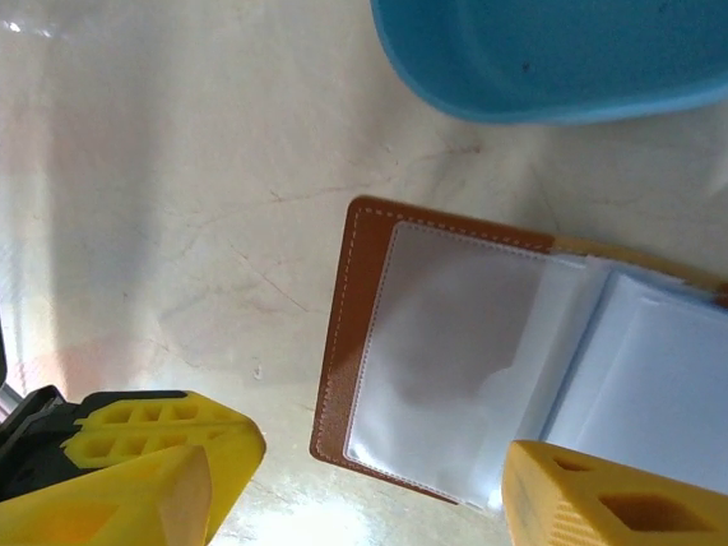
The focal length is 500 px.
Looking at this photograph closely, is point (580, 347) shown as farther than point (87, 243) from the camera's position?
No

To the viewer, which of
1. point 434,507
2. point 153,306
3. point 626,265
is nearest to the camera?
point 626,265

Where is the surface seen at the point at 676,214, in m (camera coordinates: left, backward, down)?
(-0.081, -0.133, -0.015)

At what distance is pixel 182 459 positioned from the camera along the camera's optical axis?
8.1 centimetres

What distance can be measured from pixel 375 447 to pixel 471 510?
48 millimetres

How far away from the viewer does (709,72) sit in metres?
0.120

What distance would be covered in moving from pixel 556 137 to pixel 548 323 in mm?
54

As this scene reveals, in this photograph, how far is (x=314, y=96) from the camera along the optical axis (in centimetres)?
20.0

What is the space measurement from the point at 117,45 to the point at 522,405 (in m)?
0.286

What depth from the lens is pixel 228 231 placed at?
0.822ft

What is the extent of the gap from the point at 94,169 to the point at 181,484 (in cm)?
31.0

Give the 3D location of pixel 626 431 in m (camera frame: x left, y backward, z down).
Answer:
(-0.074, -0.142, 0.045)

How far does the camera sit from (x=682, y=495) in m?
0.069

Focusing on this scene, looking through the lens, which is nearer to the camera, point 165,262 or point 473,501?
point 473,501

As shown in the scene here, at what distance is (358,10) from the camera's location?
180mm

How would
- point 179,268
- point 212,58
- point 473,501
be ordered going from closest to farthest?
1. point 473,501
2. point 212,58
3. point 179,268

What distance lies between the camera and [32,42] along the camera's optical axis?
35.3cm

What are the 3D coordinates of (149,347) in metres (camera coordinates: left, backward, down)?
(0.142, -0.326, 0.050)

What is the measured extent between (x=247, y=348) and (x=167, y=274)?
7.7 cm

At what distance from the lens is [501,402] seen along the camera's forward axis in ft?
0.511

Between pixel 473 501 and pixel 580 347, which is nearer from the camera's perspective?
pixel 580 347

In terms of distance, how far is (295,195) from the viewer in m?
0.217
